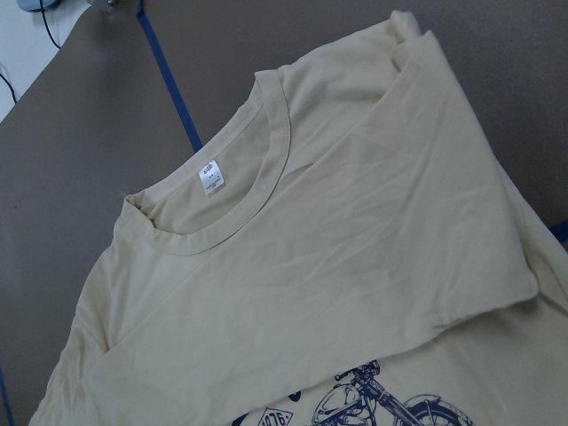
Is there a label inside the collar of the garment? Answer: Yes, there is a small white label inside the collar.
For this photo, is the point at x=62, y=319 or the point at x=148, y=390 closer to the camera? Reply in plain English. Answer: The point at x=148, y=390, I think.
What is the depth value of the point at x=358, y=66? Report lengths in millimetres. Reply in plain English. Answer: Around 283 millimeters.
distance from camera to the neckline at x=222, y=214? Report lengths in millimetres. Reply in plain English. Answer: 340 millimeters.
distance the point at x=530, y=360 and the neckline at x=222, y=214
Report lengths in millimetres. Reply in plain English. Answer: About 234 millimeters, straight-line.
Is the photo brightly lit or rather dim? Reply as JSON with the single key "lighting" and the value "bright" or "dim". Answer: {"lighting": "dim"}
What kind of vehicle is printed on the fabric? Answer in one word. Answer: Motorcycle
